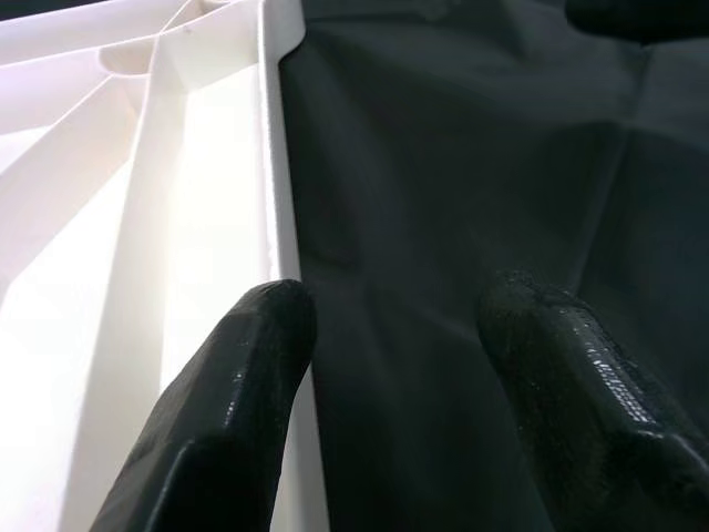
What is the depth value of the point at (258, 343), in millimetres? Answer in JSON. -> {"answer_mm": 70}
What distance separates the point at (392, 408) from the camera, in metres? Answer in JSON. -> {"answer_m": 0.129}
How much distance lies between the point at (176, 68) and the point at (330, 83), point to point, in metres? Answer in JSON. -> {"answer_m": 0.076}
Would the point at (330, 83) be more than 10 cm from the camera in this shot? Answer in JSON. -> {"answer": true}
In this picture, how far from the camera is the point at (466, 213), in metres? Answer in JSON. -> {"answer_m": 0.180}
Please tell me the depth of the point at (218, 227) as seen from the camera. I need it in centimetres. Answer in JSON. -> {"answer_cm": 16.7}
